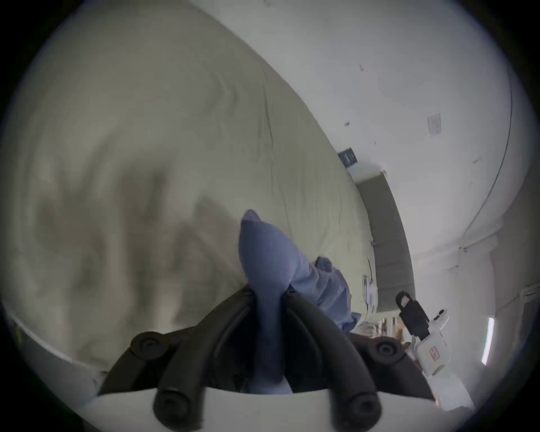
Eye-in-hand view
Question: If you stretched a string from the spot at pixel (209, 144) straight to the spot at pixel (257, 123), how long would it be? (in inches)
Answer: Roughly 6.1 inches in a straight line.

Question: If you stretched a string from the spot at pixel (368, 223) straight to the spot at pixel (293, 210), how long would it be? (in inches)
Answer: Roughly 40.6 inches in a straight line.

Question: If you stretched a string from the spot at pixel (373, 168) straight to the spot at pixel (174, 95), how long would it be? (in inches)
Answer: Roughly 62.3 inches in a straight line.

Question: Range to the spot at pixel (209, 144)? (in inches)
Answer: Its depth is about 7.4 inches.

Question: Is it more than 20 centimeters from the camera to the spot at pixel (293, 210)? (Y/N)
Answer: Y

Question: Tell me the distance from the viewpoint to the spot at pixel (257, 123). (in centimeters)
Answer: 29.7 centimeters or so.

